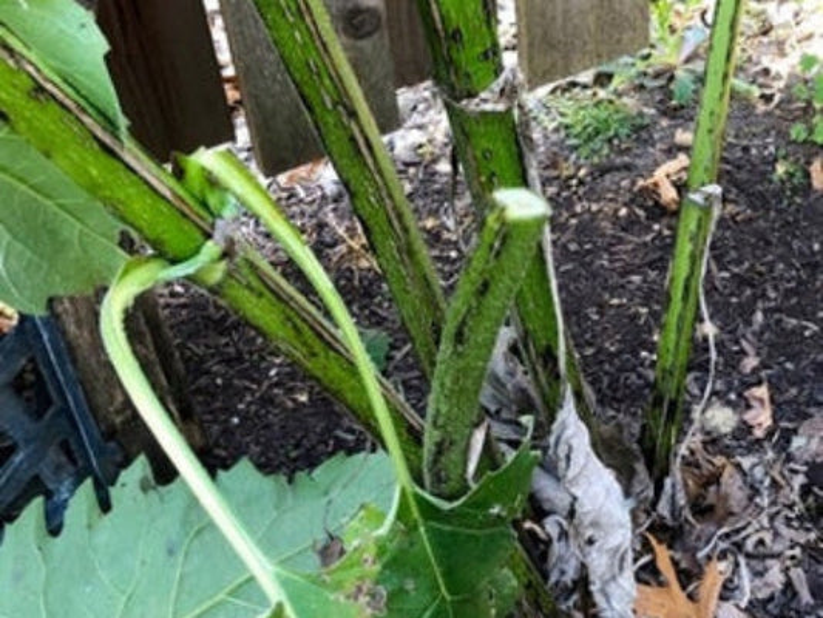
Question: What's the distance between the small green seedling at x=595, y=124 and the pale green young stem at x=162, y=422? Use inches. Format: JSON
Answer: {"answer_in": 59.8}

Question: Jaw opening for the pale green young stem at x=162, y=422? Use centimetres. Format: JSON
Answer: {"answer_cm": 1.0}

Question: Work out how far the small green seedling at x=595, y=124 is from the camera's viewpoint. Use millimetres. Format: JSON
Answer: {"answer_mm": 2344}

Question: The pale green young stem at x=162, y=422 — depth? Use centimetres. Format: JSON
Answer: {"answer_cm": 88.6}

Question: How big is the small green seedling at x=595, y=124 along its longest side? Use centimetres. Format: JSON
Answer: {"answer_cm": 11.3}

